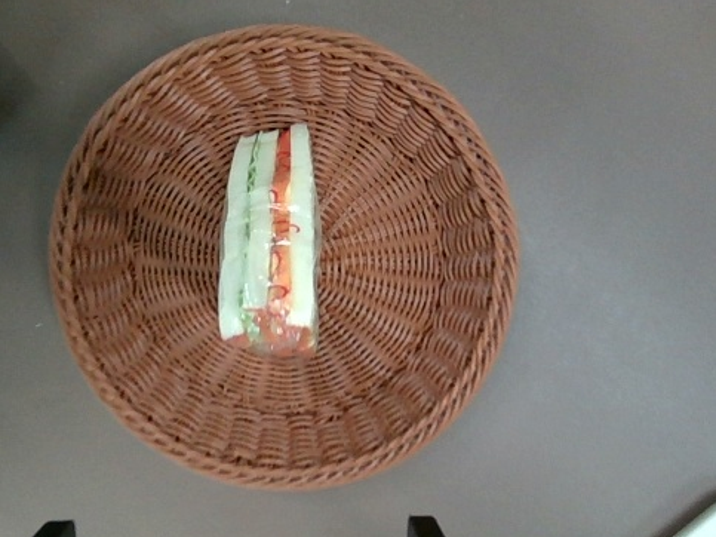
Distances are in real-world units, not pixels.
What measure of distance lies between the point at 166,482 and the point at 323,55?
13.05 inches

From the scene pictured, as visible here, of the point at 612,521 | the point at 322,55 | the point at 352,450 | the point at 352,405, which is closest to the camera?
the point at 322,55

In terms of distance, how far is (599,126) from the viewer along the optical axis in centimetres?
40.9

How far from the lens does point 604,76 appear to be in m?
0.41

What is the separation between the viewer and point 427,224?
1.307 feet

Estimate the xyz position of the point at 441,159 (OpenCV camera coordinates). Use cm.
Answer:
(5.2, -6.8, 37.1)

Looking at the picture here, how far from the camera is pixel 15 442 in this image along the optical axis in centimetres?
42.3

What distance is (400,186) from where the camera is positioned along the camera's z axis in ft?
1.28

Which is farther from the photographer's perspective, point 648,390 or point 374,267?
point 648,390

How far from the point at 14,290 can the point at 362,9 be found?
1.042 feet

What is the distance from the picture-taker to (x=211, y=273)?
0.40 metres

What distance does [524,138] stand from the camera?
40.8 cm

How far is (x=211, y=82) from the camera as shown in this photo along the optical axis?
35.5 cm

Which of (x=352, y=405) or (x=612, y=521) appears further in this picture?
(x=612, y=521)

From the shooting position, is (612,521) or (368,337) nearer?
(368,337)

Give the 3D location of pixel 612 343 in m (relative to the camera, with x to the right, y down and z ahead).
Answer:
(0.187, 0.056, 0.432)

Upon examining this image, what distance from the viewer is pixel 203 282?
1.311 ft

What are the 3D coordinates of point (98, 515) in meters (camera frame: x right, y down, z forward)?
(-0.207, 0.196, 0.434)

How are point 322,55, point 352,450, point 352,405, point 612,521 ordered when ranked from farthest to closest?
1. point 612,521
2. point 352,405
3. point 352,450
4. point 322,55

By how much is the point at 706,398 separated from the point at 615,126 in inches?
8.44

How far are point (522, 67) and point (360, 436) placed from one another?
27.3 centimetres

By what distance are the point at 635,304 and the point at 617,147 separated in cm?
11.3

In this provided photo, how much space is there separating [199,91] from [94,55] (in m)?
0.09
